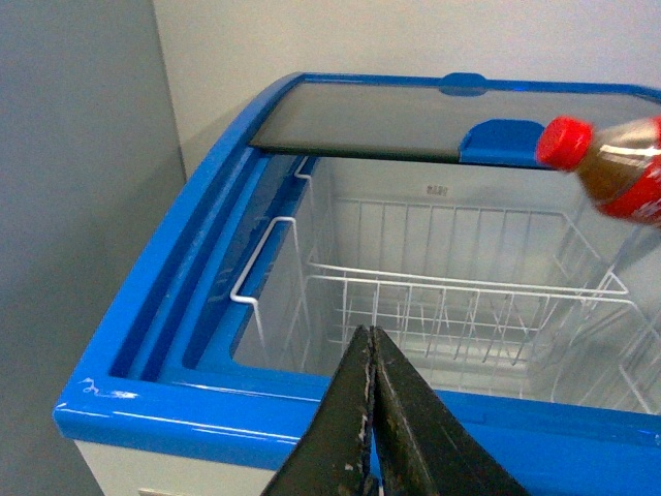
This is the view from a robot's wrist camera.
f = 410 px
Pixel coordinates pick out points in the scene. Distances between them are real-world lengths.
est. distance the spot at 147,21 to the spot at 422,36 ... 405 mm
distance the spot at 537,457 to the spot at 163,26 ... 713 mm
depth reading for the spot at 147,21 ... 597 mm
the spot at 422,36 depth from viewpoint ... 605 mm
